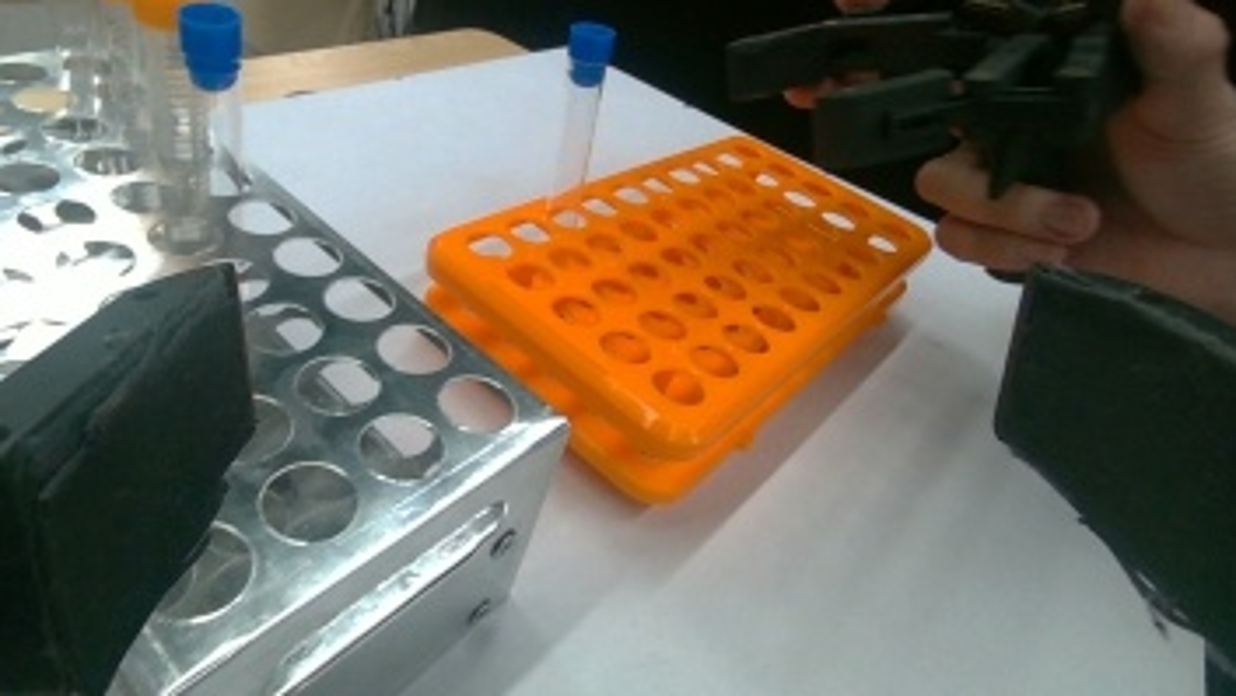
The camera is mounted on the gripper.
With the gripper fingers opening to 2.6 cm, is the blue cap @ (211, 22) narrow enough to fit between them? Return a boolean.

true

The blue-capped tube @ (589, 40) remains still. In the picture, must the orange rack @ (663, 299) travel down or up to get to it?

up

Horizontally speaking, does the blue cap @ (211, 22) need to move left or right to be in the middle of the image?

right

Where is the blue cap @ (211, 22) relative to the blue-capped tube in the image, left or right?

left

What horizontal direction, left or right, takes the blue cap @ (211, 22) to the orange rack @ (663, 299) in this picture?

right

